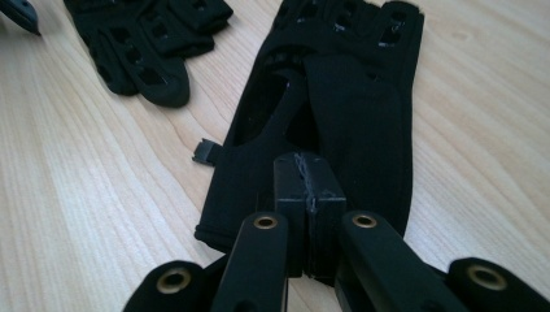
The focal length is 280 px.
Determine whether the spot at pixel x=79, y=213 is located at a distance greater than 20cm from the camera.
no
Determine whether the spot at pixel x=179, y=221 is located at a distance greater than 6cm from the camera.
yes
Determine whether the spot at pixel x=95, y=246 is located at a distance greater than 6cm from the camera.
yes
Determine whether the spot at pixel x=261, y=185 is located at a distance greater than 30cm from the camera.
no
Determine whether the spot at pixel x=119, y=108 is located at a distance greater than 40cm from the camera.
no
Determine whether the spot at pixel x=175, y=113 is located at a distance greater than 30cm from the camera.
no
